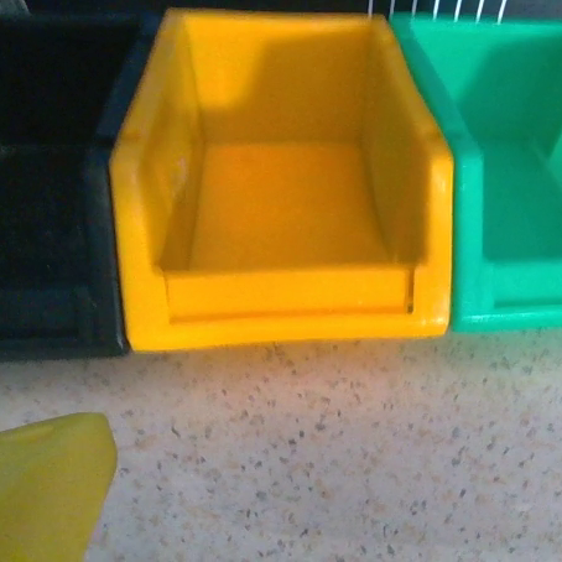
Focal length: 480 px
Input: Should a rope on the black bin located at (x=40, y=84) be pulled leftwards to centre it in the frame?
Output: no
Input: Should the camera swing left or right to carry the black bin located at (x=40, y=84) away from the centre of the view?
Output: right
